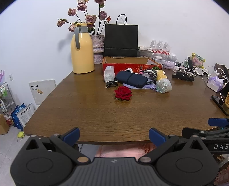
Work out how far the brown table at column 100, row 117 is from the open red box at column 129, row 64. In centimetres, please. 32.2 cm.
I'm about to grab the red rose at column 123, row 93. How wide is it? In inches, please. 2.1 in.
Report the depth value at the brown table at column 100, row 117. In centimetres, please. 28.6 cm.
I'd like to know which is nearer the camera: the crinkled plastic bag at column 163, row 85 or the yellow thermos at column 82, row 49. The crinkled plastic bag.
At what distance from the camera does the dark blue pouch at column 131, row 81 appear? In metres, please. 0.425 m.
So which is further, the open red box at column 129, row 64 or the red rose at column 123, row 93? The open red box.
